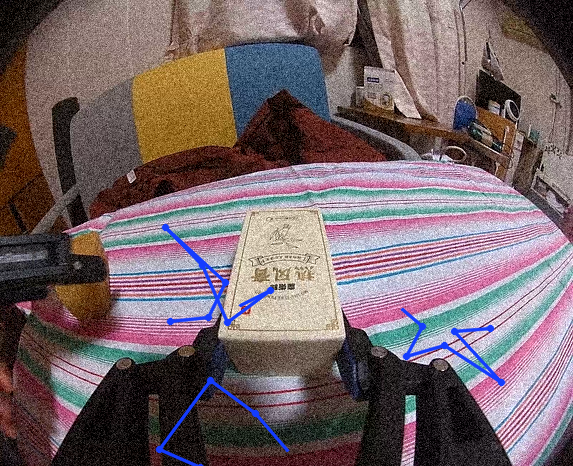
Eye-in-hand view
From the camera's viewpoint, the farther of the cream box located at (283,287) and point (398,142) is point (398,142).
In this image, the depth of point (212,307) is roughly 149mm.
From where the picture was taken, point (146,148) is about 650mm away.
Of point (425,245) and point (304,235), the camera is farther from point (425,245).
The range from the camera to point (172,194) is 292mm.
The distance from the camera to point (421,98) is 766mm.
